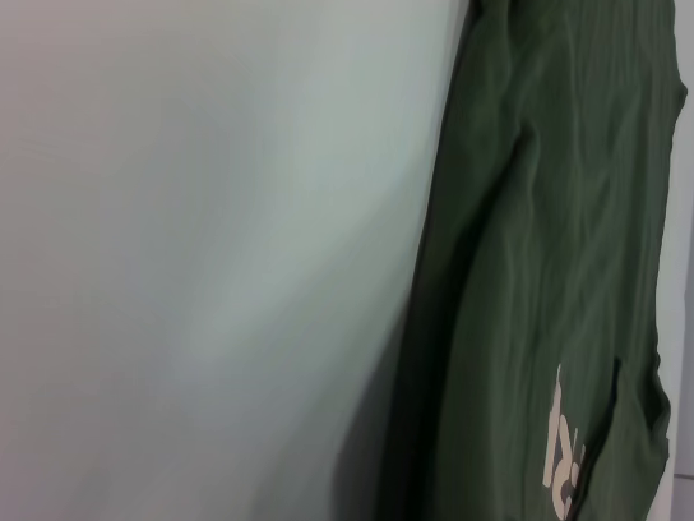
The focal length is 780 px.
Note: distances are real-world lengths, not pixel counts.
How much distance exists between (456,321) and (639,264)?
375 millimetres

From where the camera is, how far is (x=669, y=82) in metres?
0.69

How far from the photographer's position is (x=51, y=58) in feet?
0.37

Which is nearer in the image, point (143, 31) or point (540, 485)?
point (143, 31)

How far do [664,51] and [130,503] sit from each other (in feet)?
2.14

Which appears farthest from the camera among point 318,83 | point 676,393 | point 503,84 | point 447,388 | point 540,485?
point 676,393

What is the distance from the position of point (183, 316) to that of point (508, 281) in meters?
0.13

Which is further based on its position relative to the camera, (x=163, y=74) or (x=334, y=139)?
(x=334, y=139)

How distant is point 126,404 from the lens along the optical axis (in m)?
0.13

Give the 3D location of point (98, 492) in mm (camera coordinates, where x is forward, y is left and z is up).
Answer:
(122, 39, -36)

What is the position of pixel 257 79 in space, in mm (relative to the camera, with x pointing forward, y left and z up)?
(157, 18, 36)

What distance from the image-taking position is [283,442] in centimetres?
16.8

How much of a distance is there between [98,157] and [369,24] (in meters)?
0.10

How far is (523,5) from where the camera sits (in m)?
0.27

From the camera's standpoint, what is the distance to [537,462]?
33.9 cm

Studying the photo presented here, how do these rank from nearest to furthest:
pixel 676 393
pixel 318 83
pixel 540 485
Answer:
pixel 318 83, pixel 540 485, pixel 676 393

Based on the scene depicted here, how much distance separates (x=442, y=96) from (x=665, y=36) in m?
0.49

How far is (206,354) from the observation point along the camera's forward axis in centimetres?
14.4

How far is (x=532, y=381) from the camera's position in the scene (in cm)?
32.8

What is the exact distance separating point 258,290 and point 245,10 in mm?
55

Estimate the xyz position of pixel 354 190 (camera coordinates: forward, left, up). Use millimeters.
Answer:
(195, -2, 17)

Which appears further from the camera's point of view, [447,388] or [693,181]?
[693,181]

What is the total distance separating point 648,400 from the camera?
0.59m
